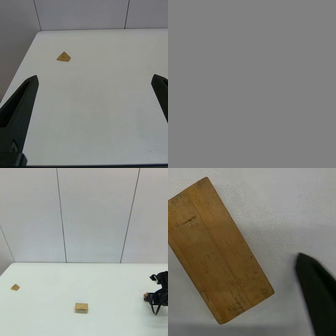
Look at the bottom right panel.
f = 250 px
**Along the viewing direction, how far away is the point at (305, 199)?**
0.153 meters.

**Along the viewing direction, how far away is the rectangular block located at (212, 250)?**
0.126 meters.

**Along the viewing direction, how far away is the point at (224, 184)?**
0.142 meters.

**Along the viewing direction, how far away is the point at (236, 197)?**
0.144 meters.

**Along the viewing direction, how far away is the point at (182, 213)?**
0.123 meters.

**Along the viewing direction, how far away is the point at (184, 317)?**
0.138 meters.

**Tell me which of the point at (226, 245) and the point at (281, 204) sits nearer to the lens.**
The point at (226, 245).

